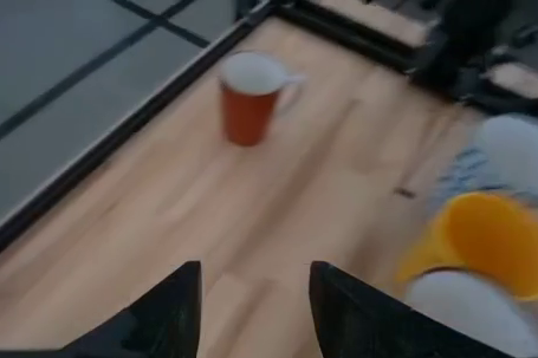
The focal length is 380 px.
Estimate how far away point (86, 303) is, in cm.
47.9
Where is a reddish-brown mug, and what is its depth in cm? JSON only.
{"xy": [254, 76], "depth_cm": 53.9}
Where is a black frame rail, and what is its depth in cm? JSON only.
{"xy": [336, 27], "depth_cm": 78.1}
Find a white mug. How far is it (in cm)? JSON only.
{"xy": [520, 160], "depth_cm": 31.6}
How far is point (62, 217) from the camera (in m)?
0.536
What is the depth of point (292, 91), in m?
0.693
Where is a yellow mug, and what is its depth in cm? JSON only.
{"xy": [488, 238], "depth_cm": 31.5}
